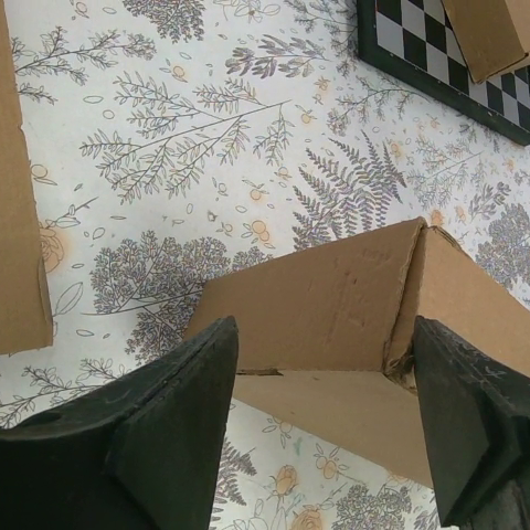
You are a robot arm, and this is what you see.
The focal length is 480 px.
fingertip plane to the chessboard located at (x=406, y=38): 39.0 centimeters
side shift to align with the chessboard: right by 7.4 centimeters
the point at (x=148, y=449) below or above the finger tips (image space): below
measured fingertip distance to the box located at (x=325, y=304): 4.4 centimeters
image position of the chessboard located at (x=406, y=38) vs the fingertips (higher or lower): higher
